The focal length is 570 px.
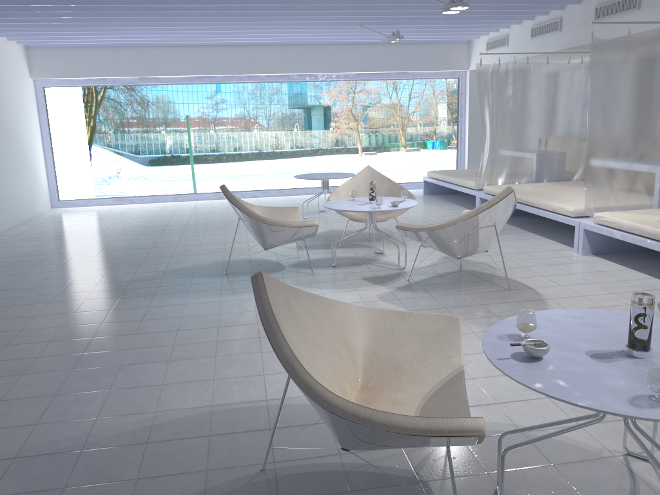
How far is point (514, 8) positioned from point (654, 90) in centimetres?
245

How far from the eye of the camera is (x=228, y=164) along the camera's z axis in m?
11.1

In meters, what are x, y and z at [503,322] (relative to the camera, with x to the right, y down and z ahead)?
(0.62, 0.27, 2.03)

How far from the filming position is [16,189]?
782cm

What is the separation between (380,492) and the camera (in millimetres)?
1966

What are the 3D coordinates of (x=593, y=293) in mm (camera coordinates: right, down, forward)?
(1862, 325, 4032)

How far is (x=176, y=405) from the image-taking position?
262 centimetres

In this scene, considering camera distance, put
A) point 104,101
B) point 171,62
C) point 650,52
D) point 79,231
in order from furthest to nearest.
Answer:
point 104,101 > point 171,62 > point 79,231 > point 650,52

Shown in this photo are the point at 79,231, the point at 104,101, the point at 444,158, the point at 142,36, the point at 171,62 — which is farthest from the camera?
the point at 444,158

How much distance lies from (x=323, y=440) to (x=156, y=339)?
1.55m

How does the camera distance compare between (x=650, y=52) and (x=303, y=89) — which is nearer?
(x=650, y=52)

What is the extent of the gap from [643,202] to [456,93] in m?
6.95

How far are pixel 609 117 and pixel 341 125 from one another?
688cm

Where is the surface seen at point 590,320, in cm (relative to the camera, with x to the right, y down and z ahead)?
(92, 26, 202)

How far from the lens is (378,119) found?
1143 cm

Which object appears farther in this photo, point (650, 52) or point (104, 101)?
point (104, 101)

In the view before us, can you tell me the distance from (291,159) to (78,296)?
290 inches

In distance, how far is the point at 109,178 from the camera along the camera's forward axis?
1083cm

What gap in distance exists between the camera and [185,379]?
288cm

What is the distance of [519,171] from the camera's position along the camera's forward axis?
7291 mm

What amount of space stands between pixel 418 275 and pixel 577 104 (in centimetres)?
404

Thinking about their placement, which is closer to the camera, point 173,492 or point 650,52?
point 173,492

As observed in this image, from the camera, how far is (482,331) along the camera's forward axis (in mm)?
3391
